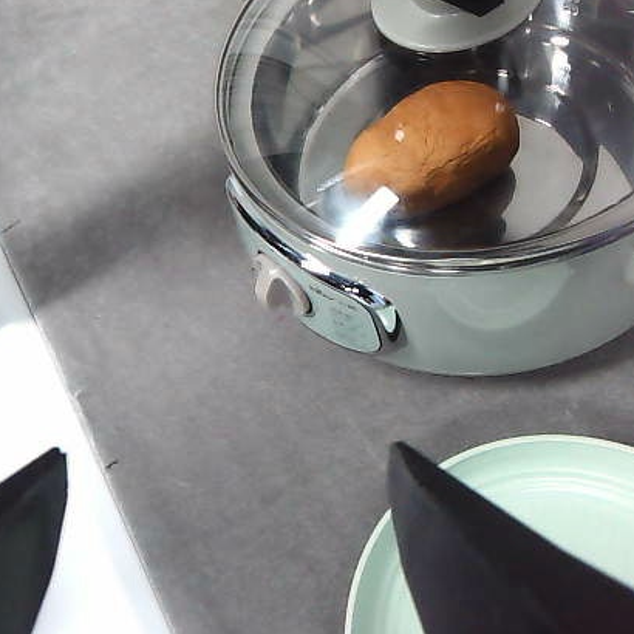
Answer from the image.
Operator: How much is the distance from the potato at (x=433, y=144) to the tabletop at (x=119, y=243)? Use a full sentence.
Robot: Measured in 3D, the distance from the potato to the tabletop is 245 millimeters.
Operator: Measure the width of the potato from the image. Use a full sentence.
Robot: In reality, the potato is 84 millimeters wide.
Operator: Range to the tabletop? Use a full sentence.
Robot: Along the camera's viewing axis, the tabletop is 509 millimeters out.
